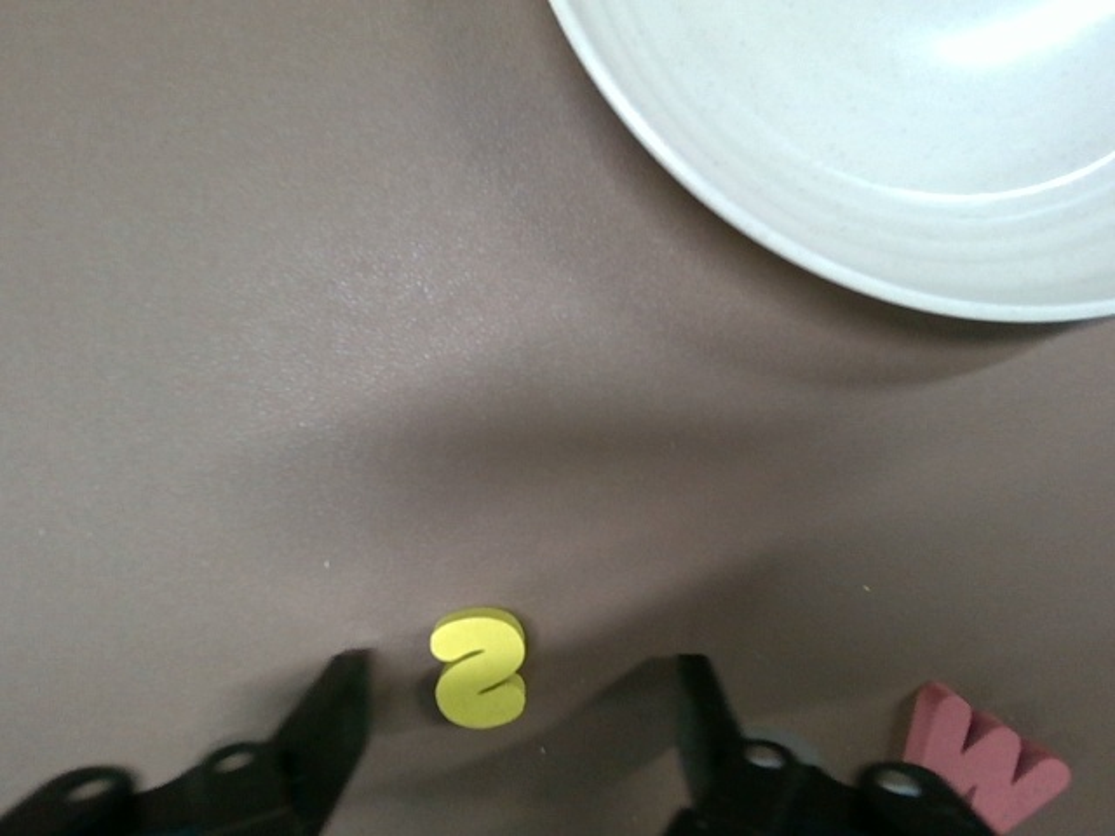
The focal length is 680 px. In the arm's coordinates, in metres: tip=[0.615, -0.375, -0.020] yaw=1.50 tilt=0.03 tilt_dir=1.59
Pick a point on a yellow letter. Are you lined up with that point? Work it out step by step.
Yellow letter: pixel (481, 643)
Spot straight below the gripper: (520, 680)
Offset right in the picture ≈ -0.007 m
Offset up in the picture ≈ 0.019 m
Picture right, in the arm's axes = (cos(yaw), sin(yaw)) = (cos(1.50), sin(1.50)) = (0.071, 0.997)
Picture up, in the arm's axes = (-sin(yaw), cos(yaw)) = (-0.997, 0.071)
Move = offset right * picture right + offset up * picture up = -0.007 * (0.071, 0.997) + 0.019 * (-0.997, 0.071) = (-0.019, -0.006) m
Goal = tip + move = (0.615, -0.375) + (-0.019, -0.006) = (0.596, -0.381) m
Length of the move = sqrt((-0.019)^2 + (-0.006)^2) = 0.01992 m
Lined up (within 0.02 m)? 0.01992 < 0.02, so yes
